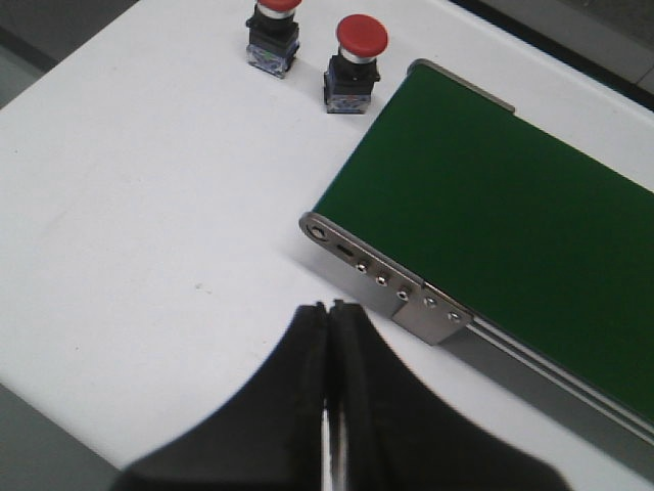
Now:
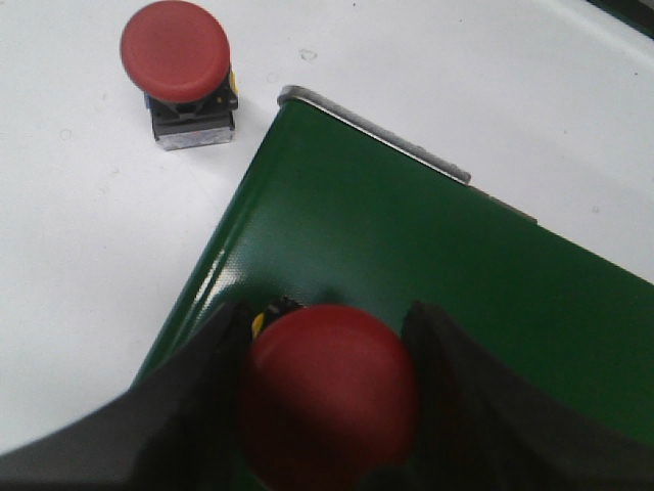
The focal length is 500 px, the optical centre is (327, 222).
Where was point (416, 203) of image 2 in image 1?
[485, 117]
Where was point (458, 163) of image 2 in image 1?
hidden
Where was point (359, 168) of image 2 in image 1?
[454, 97]
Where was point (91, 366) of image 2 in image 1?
[278, 217]
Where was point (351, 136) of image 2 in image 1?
[449, 83]
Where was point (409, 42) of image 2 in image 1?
[470, 76]
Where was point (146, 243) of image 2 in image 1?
[313, 158]
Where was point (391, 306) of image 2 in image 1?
[473, 162]
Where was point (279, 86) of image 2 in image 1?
[393, 89]
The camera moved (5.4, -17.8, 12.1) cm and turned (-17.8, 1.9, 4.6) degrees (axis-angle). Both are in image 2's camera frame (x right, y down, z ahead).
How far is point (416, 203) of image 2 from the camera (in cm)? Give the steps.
In image 1: (485, 117)
Lens distortion: small
With the camera's turn undone = (485, 117) rotated by (17.8, -1.9, -4.6) degrees = (469, -74)
Disparity in y = -74 - 203 = -277 px
Pixels from centre = -74 - 222 = -296 px
Depth = (focal length * move down - pixels from centre * move ahead) / disparity = (500 * (-17.8) - (-296) * 12.1) / (-277) = (-8900 - (-3581.6)) / (-277) = -5318.4 / (-277) = 19.2 cm
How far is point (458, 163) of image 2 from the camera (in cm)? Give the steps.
In image 1: hidden, so can't triangulate
Depth by eye ≈ 27.5 cm
